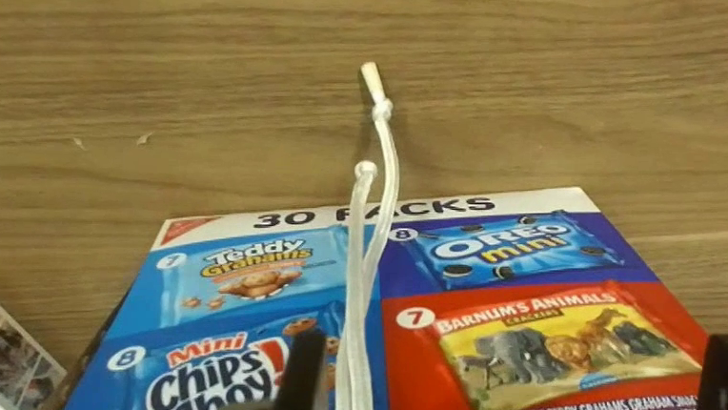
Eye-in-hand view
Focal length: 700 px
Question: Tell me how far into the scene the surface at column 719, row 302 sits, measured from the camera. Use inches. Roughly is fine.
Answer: 17 in

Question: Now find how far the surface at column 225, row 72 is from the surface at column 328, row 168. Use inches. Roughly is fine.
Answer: 3 in

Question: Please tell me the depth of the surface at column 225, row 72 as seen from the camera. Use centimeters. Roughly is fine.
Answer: 37 cm

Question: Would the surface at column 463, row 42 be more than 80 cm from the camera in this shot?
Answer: no

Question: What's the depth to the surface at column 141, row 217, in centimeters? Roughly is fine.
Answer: 40 cm

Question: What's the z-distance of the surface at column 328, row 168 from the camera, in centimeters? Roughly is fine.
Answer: 39 cm

